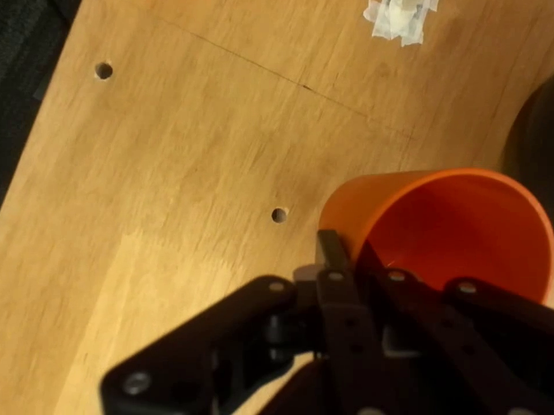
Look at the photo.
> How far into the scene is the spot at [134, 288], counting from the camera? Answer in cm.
Around 25.3 centimeters.
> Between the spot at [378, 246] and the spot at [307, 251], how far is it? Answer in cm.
Around 5.9 centimeters.
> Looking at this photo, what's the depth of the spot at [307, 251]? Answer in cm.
Around 27.5 centimeters.
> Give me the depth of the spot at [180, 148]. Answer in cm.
Around 25.1 centimeters.
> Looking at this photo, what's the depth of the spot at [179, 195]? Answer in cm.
Around 25.3 centimeters.
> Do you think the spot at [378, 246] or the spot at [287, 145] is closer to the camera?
The spot at [378, 246].
